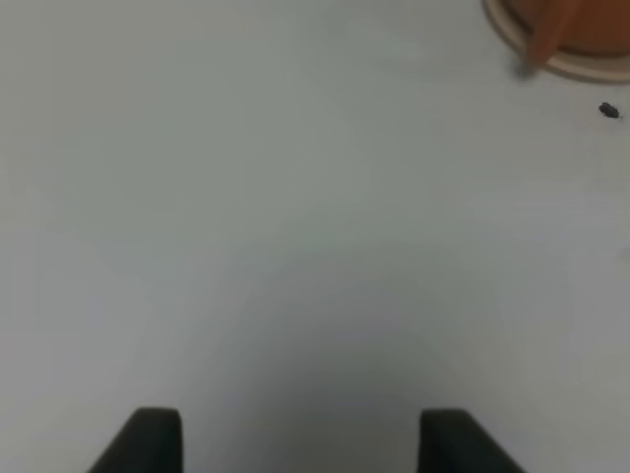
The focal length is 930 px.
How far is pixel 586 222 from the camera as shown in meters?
0.41

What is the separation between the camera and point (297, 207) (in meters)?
0.40

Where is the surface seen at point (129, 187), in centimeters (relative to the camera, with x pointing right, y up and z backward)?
(-8.1, 2.1, -40.2)

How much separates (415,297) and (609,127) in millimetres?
139

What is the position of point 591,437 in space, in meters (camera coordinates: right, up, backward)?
(0.103, -0.075, -0.359)

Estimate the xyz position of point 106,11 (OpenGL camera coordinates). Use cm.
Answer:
(-10.5, 11.3, -46.3)

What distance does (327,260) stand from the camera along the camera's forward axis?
0.39 m

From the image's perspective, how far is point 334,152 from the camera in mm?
424

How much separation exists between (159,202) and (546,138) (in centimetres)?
18.3

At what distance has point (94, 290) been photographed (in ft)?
1.23

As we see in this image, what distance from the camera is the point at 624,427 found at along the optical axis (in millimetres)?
363

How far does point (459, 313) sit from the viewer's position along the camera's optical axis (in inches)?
15.08

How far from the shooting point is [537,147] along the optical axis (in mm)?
437

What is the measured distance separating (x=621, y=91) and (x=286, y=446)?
0.24 meters

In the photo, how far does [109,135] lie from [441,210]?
0.501 ft

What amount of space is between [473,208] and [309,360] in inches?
4.15

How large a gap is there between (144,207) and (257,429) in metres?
0.11

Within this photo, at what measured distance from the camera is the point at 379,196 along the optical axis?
0.41 metres
